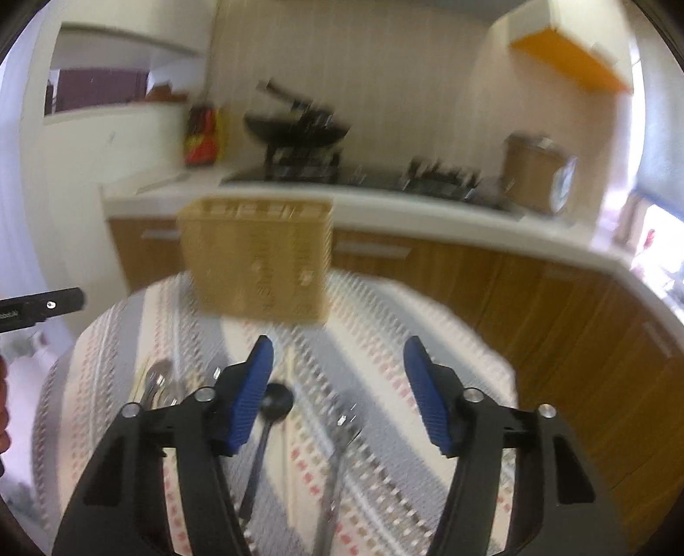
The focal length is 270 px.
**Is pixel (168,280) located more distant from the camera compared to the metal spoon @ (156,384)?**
yes

